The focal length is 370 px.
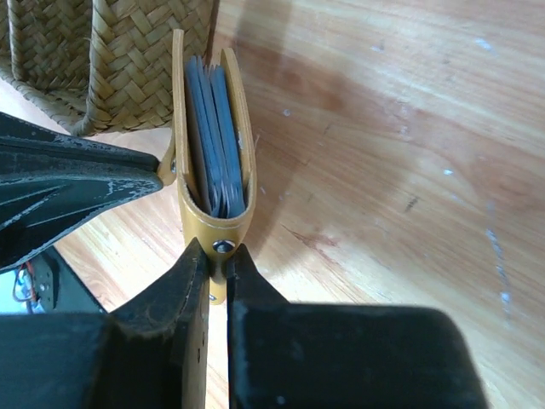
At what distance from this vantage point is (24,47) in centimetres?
19.0

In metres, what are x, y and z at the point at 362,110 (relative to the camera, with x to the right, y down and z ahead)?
(0.034, -0.036, 0.143)

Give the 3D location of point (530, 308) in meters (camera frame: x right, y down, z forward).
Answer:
(0.083, 0.034, 0.127)

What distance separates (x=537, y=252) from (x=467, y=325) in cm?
3.7

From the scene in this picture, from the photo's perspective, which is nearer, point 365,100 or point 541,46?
point 541,46

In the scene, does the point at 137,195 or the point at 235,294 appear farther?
the point at 137,195

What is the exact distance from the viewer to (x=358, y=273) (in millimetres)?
162

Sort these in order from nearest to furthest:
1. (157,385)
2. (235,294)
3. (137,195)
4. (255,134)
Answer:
(157,385) < (235,294) < (137,195) < (255,134)

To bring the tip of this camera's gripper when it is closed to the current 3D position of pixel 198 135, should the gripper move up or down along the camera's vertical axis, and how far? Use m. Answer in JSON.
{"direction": "up", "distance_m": 0.039}

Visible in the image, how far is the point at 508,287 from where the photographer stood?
12.9 centimetres

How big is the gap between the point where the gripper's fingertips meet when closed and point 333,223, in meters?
0.050

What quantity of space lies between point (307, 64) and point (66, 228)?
12.3cm

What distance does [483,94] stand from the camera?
0.391ft

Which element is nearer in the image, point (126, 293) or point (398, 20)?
point (398, 20)

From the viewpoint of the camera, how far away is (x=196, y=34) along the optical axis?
172mm

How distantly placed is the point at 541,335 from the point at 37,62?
0.267 metres

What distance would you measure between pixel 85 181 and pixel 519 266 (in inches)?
6.01

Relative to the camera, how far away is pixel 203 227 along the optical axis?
106 millimetres

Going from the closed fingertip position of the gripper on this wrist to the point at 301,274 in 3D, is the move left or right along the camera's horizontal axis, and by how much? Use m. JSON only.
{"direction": "right", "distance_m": 0.035}

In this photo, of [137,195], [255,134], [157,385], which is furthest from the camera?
[255,134]

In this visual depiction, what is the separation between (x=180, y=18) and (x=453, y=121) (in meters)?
0.122

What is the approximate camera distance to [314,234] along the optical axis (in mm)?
170

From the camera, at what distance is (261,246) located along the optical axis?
193mm

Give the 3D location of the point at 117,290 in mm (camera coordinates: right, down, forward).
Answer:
(-136, 75, 309)

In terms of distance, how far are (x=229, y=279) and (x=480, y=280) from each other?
8.9 cm

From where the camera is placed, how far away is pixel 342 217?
0.160 meters

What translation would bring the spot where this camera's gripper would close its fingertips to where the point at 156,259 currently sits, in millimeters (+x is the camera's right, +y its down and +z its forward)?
(-64, 23, 111)
